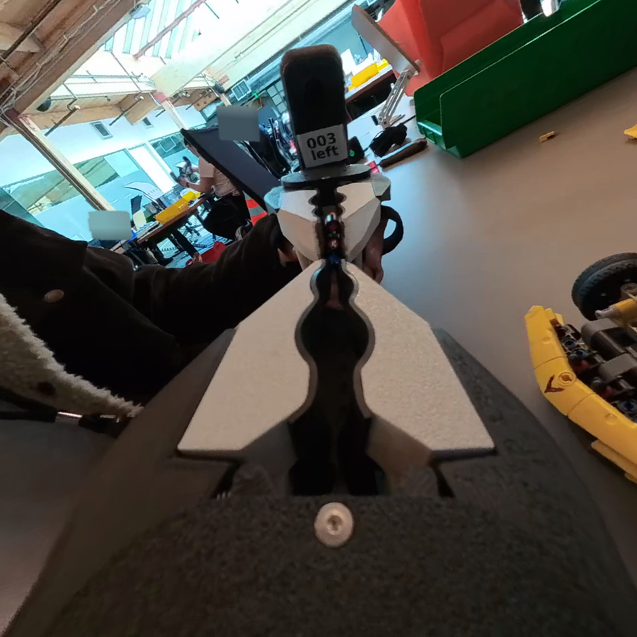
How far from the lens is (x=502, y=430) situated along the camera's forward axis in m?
0.066

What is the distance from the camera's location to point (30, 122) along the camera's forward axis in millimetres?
4763

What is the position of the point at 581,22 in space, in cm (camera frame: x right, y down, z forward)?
(34.0, -38.3, 37.3)

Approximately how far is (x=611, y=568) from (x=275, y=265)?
316mm

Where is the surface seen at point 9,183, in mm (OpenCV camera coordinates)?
(-4652, -2075, 5171)

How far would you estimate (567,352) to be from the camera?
15.9 cm

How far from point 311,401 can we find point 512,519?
4.3cm

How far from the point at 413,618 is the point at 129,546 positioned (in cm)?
4.1

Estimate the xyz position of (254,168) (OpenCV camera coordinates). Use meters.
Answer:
(-0.248, -0.601, 1.273)

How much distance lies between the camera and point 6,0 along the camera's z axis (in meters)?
3.749

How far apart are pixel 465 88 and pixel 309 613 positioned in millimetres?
567

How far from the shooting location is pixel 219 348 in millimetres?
92

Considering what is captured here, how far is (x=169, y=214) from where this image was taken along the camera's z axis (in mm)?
3461

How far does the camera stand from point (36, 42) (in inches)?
167.99

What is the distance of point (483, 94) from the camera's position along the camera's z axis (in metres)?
0.429

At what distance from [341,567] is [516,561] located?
0.081ft

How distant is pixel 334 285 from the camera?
0.226 metres
